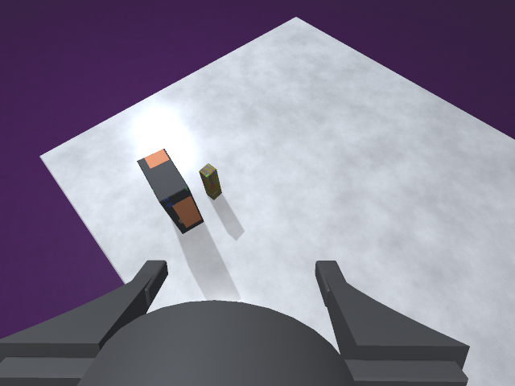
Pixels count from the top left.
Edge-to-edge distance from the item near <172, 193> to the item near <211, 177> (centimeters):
2.3
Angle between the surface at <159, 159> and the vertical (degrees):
90
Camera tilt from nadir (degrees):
28
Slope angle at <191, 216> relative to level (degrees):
90
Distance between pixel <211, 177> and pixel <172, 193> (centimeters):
6.6
